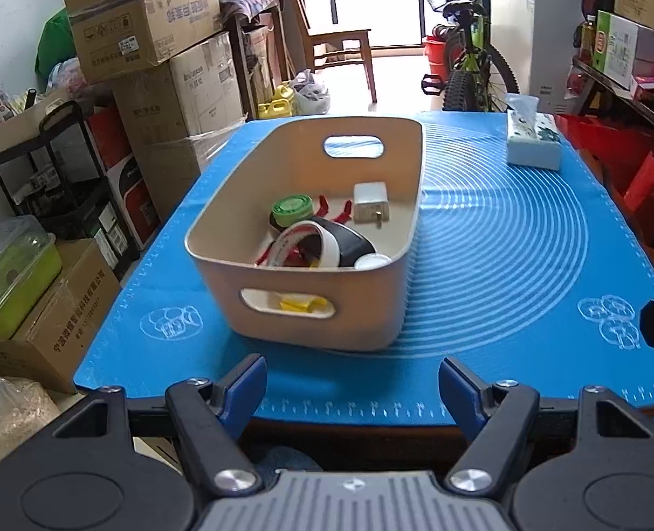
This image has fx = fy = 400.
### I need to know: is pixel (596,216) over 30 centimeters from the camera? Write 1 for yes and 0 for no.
1

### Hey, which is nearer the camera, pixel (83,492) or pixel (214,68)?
Pixel (83,492)

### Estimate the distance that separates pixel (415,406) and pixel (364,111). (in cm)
Around 193.7 centimeters

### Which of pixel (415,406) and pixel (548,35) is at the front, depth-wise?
Pixel (415,406)

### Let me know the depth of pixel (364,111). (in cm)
Around 201.1 centimeters

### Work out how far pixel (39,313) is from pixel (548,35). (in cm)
Around 193.0 centimeters

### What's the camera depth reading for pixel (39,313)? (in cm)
Around 81.5 centimeters

